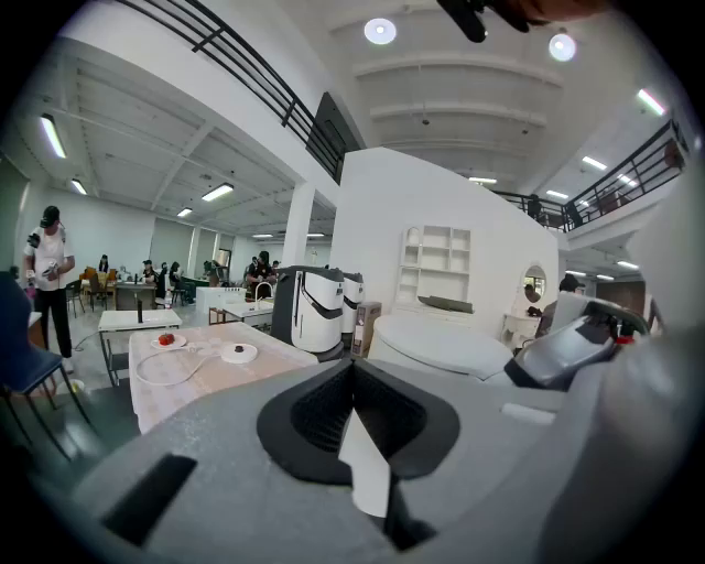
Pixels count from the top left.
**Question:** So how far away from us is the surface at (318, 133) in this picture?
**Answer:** 2528 millimeters

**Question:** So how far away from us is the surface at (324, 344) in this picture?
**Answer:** 1603 millimeters

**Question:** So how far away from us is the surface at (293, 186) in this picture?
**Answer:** 2956 millimeters

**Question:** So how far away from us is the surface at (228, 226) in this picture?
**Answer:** 4932 millimeters

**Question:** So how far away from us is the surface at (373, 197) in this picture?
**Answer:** 2860 millimeters

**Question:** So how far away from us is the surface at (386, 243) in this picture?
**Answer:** 2717 millimeters

